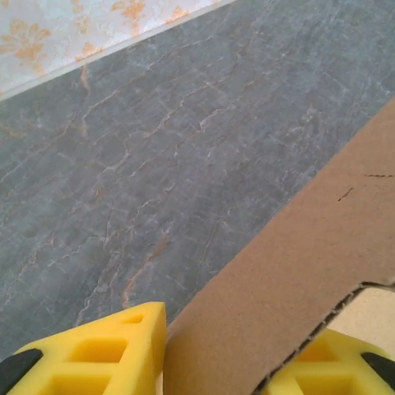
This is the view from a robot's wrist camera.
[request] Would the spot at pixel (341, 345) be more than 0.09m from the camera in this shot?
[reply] No.
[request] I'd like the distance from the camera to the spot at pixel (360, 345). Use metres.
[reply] The distance from the camera to the spot at pixel (360, 345) is 0.066m.
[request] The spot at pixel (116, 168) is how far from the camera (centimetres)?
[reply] The estimated depth of the spot at pixel (116, 168) from the camera is 35.7cm.
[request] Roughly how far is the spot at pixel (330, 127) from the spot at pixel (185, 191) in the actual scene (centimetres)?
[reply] The actual distance between the spot at pixel (330, 127) and the spot at pixel (185, 191) is close to 20.6cm.
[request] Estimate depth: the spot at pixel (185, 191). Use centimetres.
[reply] The spot at pixel (185, 191) lies at roughly 35.4cm from the camera.
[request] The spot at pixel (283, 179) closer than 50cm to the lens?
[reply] Yes.
